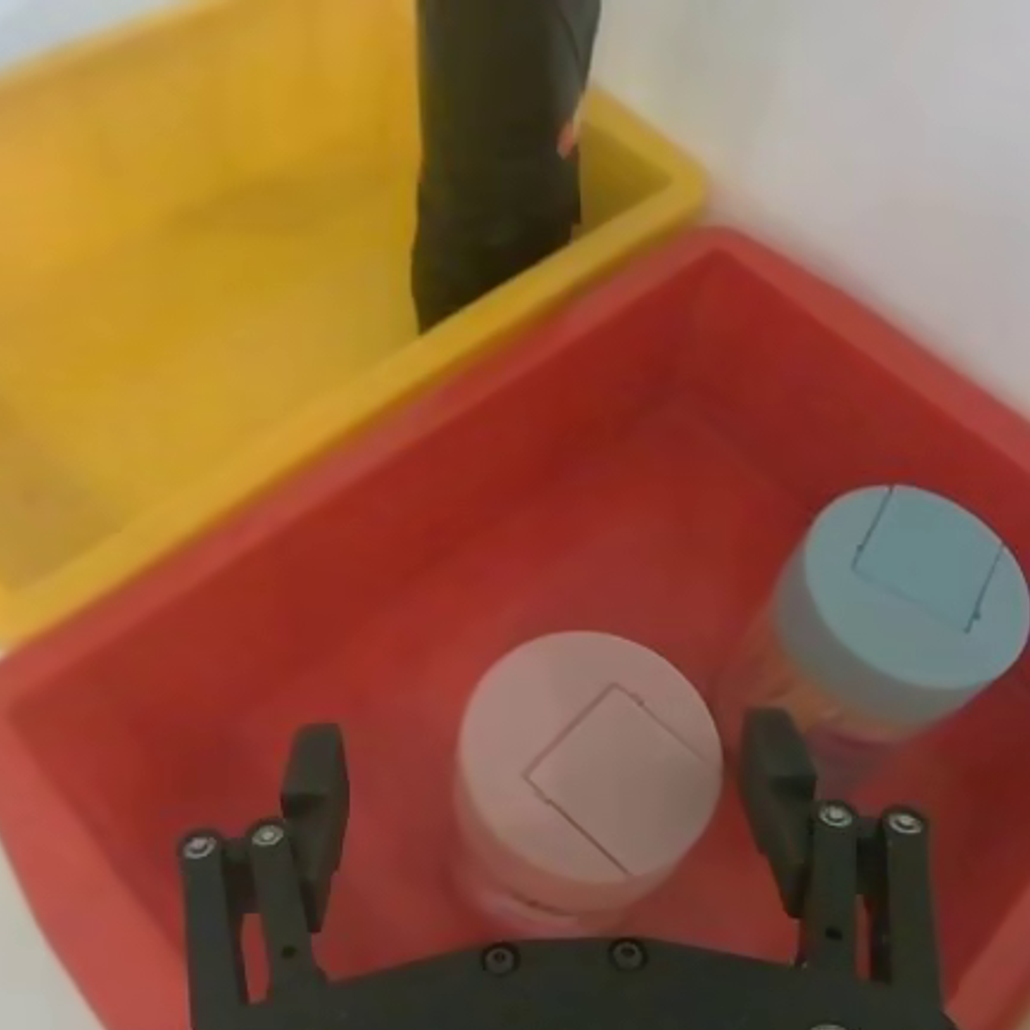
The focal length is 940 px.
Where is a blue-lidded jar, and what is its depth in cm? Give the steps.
Location: (897, 595)
Endpoints: (780, 578), (975, 698)
Size in pixels = sqrt((975 - 780)**2 + (698 - 578)**2) = 229 px
Actual size ~ 4.6 cm
Depth = focal length * actual size / size in pixels = 940 * 4.6 / 229 = 18.9 cm
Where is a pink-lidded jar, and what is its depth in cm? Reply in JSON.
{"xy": [583, 757], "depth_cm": 17.3}
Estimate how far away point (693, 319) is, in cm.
29.0
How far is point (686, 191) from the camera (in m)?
0.281
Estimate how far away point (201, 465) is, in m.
0.299
